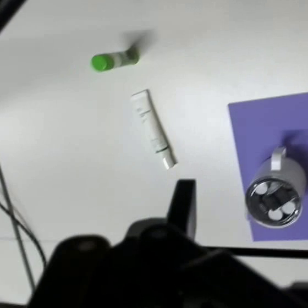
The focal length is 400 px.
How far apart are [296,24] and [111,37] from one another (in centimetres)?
31.2

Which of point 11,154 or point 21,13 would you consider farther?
point 11,154

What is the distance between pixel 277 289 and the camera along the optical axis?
3.32 inches

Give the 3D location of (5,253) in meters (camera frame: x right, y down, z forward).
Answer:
(-0.322, 0.221, 0.980)

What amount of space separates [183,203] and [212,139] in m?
0.562

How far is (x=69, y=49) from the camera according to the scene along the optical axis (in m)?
0.750

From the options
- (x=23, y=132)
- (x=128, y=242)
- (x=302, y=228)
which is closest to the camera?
(x=128, y=242)

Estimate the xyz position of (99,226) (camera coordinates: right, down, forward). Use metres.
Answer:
(-0.105, 0.147, 0.850)

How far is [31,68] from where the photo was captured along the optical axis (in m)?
0.795

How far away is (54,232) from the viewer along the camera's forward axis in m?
0.902

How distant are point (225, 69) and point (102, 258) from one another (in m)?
0.574

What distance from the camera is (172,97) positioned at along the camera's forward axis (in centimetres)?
69.6

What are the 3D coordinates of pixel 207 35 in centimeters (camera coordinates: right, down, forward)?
(8.6, -19.0, 64.0)

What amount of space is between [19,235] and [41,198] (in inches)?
4.59

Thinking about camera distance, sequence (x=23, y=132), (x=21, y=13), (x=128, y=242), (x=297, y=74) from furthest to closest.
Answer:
(x=23, y=132) → (x=21, y=13) → (x=297, y=74) → (x=128, y=242)

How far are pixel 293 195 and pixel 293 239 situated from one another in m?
0.158

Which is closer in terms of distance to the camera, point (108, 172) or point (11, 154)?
point (108, 172)

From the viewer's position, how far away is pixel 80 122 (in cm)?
78.8

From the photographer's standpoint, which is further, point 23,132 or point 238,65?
point 23,132

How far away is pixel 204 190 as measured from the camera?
2.386 feet

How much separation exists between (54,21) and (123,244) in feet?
2.268

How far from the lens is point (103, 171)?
803mm

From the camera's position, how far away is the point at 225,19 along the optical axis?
621 mm
